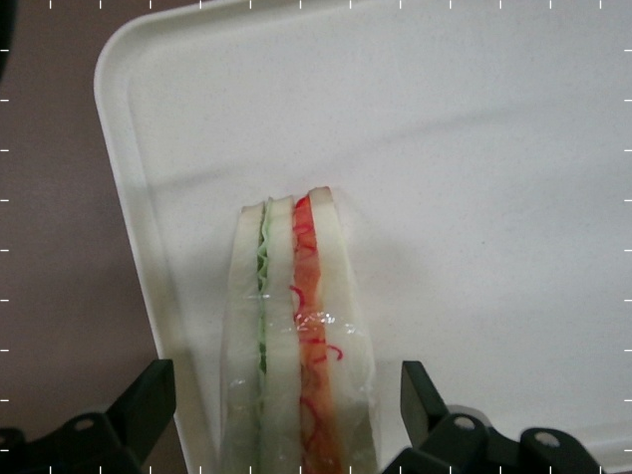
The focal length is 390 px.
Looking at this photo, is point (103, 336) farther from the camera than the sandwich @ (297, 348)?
yes
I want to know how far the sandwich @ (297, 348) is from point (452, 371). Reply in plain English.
About 4.2 in apart.
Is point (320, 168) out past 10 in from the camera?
no
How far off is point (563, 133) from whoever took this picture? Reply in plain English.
It's about 7.5 in away.
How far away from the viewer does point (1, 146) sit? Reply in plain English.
That's 8.0 in.
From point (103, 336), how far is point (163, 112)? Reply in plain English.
Roughly 5.0 in in a straight line.
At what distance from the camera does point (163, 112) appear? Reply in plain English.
Somewhere near 7.7 in.
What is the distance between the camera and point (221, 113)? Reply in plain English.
Point (221, 113) sits about 7.7 in away.
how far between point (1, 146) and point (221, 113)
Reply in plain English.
I'd say 4.7 in.
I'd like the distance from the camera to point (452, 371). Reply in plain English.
Point (452, 371) sits about 8.1 in away.
